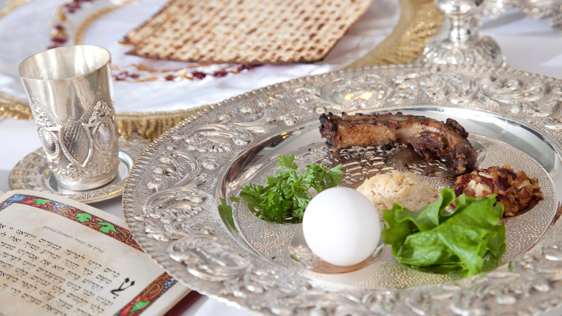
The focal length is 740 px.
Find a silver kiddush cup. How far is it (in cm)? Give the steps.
Position in the image: (74, 113)
Edge pixels: (59, 47), (90, 189)
Size in pixels = sqrt((90 - 59)^2 + (189 - 47)^2) = 145 px
Physical size ≈ 9.1 cm
Distance from the camera = focal length * physical size / size in pixels = 740 * 9.1 / 145 = 46.4 cm
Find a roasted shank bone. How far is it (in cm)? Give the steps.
Position in the image: (402, 133)
Edge pixels: (320, 121), (474, 147)
Size in pixels = sqrt((474 - 320)^2 + (147 - 121)^2) = 156 px
Physical size ≈ 10.1 cm
Distance from the camera = focal length * physical size / size in pixels = 740 * 10.1 / 156 = 47.9 cm
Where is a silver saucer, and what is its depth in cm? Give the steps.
Position in the image: (47, 182)
Edge pixels: (8, 183), (147, 145)
Size in pixels = sqrt((147 - 8)^2 + (183 - 145)^2) = 144 px
Physical size ≈ 9.6 cm
Distance from the camera = focal length * physical size / size in pixels = 740 * 9.6 / 144 = 49.3 cm
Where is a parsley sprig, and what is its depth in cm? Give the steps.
Position in the image: (289, 190)
Edge pixels: (248, 207), (341, 169)
Size in pixels = sqrt((341 - 248)^2 + (207 - 169)^2) = 100 px
Physical size ≈ 5.9 cm
Distance from the camera = focal length * physical size / size in pixels = 740 * 5.9 / 100 = 43.7 cm
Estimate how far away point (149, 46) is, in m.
0.647
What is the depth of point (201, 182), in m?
0.445
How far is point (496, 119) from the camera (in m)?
0.495
